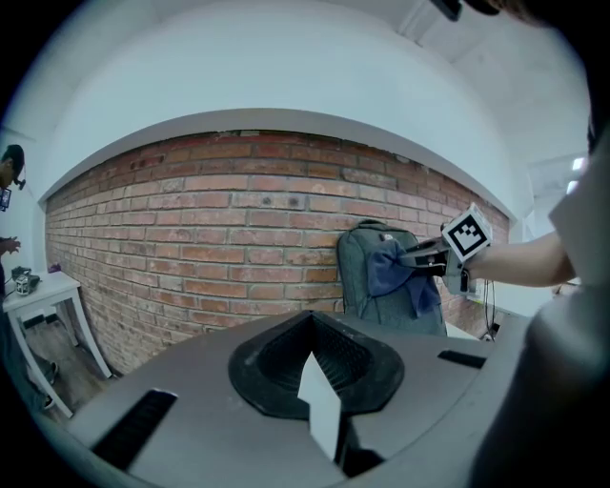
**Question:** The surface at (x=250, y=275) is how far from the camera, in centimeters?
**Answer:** roughly 43.0 centimetres

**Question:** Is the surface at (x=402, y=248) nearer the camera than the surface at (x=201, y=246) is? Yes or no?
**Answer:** yes

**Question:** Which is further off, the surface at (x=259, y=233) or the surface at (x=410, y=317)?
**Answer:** the surface at (x=259, y=233)

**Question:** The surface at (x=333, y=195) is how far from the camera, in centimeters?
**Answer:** roughly 45.9 centimetres

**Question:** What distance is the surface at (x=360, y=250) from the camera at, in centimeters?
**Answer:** roughly 34.5 centimetres

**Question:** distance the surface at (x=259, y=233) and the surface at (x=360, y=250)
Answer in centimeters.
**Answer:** roughly 29.7 centimetres

